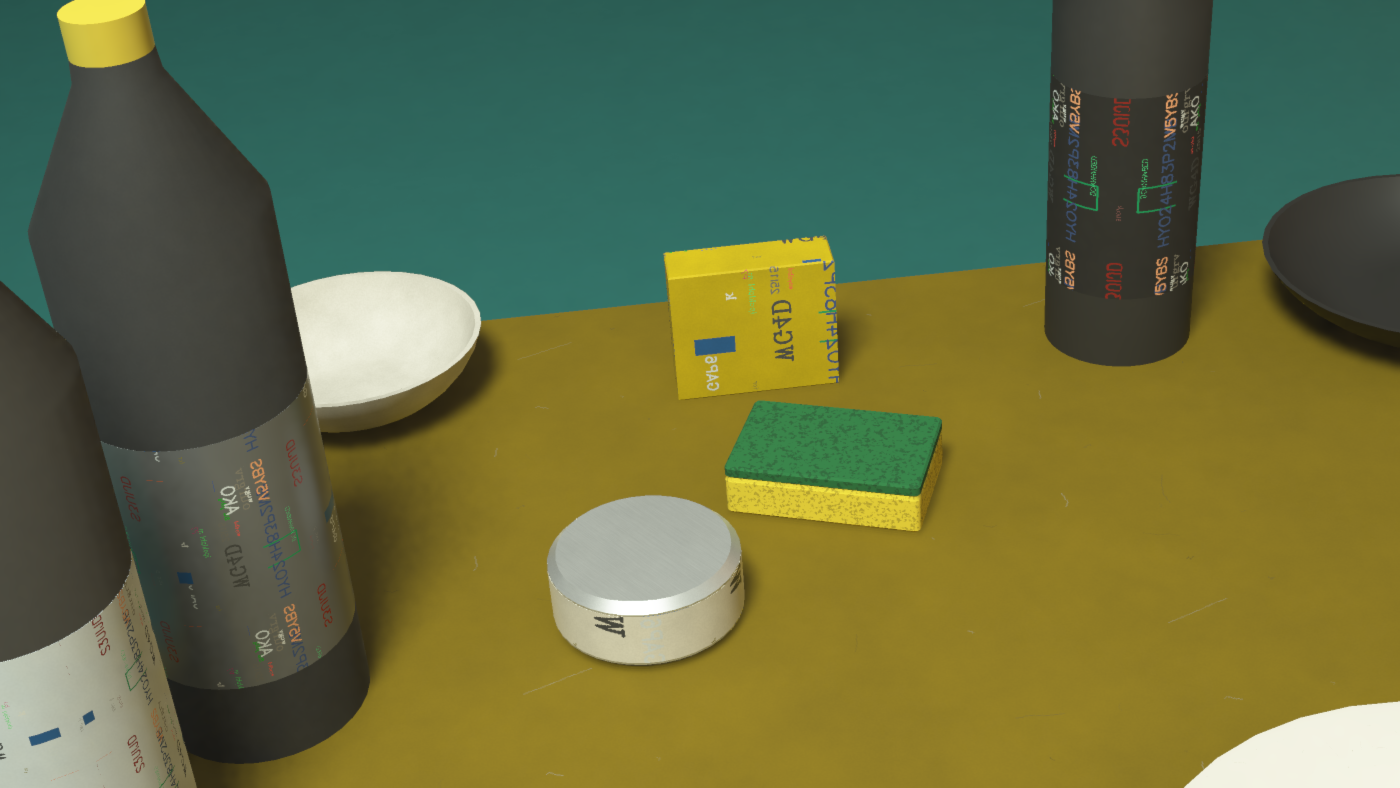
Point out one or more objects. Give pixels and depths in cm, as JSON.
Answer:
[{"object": "can", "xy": [646, 580], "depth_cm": 84.6}, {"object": "box", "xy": [752, 317], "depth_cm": 100.8}]

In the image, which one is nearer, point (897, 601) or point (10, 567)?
point (10, 567)

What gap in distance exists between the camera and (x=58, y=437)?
0.622 m

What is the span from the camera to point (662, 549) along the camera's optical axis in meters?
0.864

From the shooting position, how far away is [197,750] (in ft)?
2.695

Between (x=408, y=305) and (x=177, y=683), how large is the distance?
0.334 m

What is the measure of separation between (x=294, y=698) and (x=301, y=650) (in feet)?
0.074

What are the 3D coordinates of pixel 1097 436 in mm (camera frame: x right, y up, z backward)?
(195, -21, -976)

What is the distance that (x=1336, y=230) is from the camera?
110.1 cm

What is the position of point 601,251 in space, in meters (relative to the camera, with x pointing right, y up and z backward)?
(-0.123, 0.177, -2.474)

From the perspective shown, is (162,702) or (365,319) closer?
(162,702)

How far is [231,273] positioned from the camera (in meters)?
0.713

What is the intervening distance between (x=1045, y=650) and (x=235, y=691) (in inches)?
13.22

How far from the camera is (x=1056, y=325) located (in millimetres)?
1041

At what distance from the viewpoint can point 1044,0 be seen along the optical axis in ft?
10.073

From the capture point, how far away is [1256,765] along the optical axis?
751 mm

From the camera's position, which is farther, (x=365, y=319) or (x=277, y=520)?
(x=365, y=319)

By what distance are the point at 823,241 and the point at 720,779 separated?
1.067 ft
